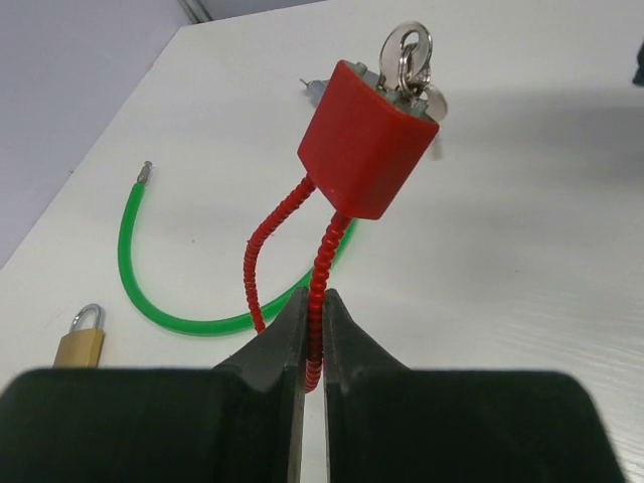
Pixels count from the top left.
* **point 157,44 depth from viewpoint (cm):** 66
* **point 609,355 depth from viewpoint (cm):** 22
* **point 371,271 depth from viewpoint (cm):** 30
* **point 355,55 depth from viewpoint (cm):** 45
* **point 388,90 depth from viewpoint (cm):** 9
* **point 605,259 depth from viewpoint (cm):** 24
